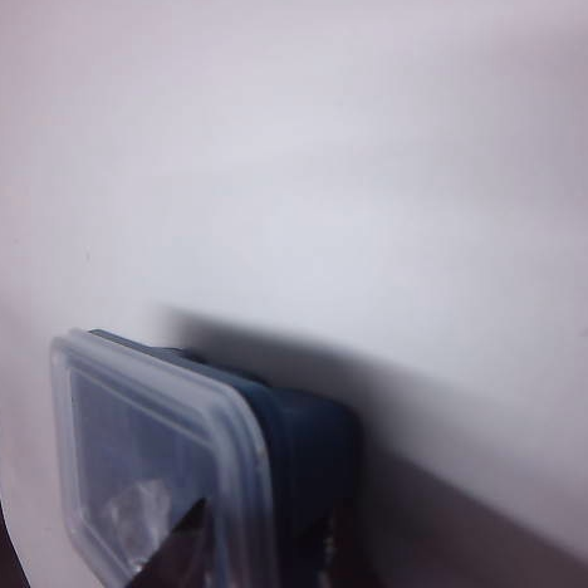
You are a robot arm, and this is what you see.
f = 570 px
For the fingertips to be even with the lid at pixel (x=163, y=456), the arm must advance 0.03 m.
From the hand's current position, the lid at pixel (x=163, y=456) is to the left.
